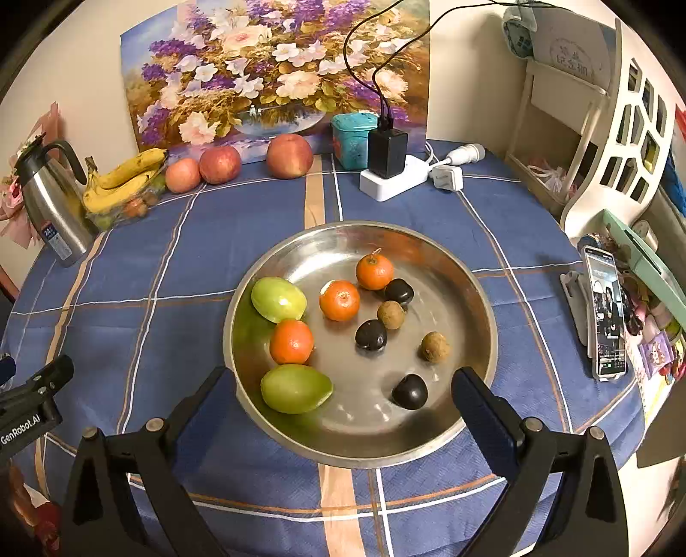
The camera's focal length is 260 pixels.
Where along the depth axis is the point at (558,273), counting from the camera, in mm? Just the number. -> 272
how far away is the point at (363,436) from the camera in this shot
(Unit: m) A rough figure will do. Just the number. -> 0.18
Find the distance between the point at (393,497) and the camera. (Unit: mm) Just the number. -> 150
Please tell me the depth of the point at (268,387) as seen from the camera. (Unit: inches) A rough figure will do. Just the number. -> 7
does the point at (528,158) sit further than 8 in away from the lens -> Yes.
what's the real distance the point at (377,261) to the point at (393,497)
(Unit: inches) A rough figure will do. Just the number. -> 8
